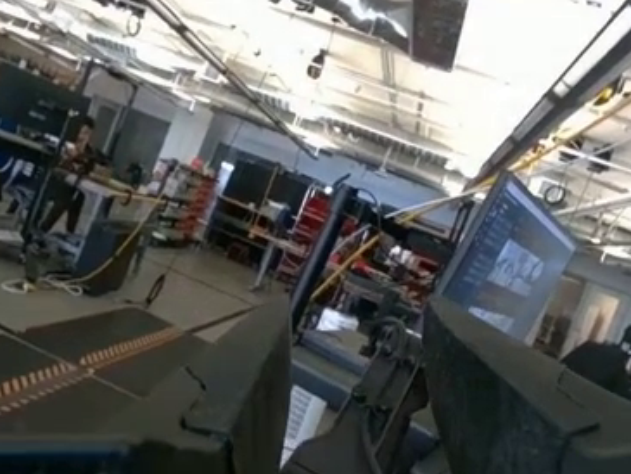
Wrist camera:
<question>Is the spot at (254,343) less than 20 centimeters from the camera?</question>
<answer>Yes</answer>
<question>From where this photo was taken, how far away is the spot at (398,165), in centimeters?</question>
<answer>602.9</answer>
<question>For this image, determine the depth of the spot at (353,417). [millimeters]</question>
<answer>456</answer>
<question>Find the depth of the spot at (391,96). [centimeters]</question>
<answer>598.0</answer>
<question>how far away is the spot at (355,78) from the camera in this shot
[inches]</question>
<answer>235.6</answer>
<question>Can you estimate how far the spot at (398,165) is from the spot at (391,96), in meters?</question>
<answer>0.743</answer>
